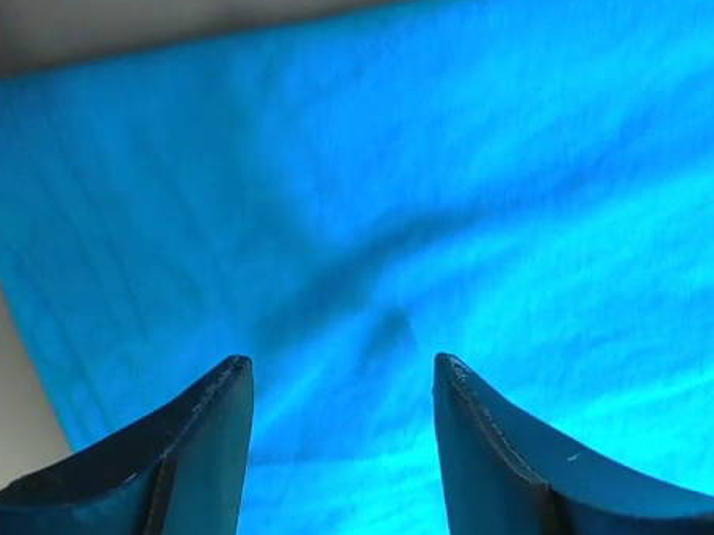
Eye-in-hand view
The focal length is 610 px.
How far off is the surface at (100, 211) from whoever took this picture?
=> ~140mm
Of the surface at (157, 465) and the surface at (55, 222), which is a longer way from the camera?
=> the surface at (55, 222)
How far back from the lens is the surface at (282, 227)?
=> ~148mm
